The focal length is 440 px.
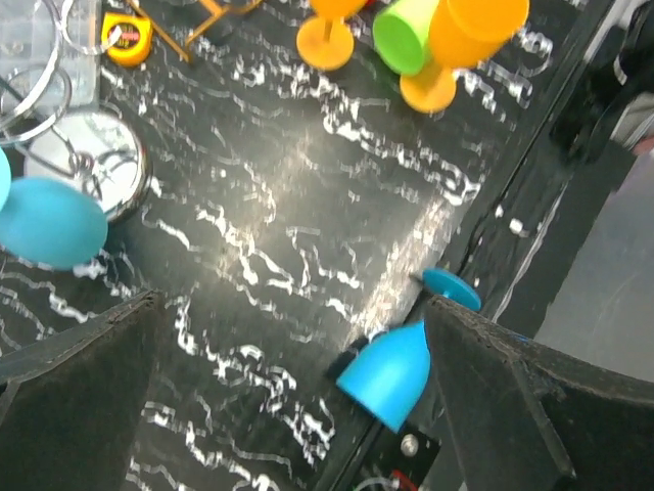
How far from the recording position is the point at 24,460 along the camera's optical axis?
0.236ft

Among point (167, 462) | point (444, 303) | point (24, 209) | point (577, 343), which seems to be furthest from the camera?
point (577, 343)

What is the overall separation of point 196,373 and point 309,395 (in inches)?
5.24

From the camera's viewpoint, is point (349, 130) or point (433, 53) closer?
point (433, 53)

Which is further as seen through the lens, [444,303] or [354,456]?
[354,456]

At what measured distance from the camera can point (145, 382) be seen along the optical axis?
0.132 meters

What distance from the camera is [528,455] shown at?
0.282 ft

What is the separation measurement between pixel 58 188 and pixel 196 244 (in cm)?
17.9

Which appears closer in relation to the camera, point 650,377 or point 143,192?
point 143,192

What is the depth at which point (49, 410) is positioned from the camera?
79mm

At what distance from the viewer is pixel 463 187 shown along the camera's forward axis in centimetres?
57.6

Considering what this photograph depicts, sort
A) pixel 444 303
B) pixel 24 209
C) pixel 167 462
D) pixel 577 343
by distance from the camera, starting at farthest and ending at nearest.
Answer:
pixel 577 343
pixel 167 462
pixel 24 209
pixel 444 303

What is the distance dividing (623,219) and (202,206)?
21.32 inches

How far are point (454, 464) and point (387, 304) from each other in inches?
7.98

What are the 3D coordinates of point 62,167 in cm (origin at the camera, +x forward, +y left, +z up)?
(49.5, 30.9, 9.1)

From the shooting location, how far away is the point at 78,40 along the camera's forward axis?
508 millimetres

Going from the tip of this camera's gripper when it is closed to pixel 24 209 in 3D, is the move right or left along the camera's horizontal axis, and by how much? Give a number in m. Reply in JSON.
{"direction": "left", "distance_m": 0.230}

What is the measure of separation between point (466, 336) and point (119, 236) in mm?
489

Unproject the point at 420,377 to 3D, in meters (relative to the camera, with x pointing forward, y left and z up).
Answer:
(0.468, -0.097, -0.139)

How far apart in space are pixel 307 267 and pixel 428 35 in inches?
11.59

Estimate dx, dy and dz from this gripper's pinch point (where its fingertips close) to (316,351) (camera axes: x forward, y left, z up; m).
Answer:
(0.374, 0.002, -0.106)

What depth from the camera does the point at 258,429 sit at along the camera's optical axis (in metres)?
0.501

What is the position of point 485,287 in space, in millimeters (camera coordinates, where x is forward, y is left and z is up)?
(561, -197, -53)

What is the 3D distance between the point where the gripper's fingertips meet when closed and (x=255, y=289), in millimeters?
384

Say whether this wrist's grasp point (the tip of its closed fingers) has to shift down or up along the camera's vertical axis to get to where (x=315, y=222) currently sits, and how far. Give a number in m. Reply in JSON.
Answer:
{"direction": "up", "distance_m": 0.047}

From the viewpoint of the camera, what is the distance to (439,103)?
0.586 metres

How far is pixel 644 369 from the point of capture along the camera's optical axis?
1.863 ft
